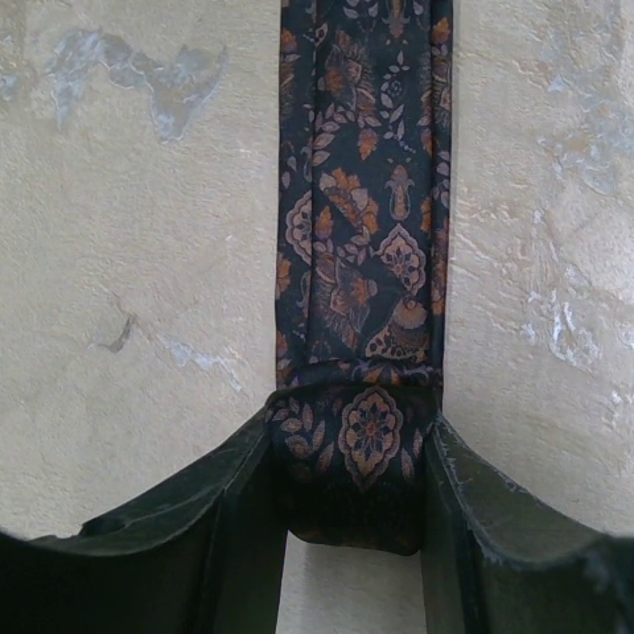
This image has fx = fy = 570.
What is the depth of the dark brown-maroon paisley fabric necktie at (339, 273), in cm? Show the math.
Real span ≈ 4.8 cm
Opposite edges: (277, 271), (445, 278)
Span in pixels = √((445 - 277)² + (278 - 271)²) = 168 px
Distance from the camera = focal length · real span / span in pixels = 570 · 4.8 / 168 = 16.3 cm
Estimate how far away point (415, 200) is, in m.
0.158
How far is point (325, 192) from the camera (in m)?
0.161
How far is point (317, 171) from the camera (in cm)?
16.2
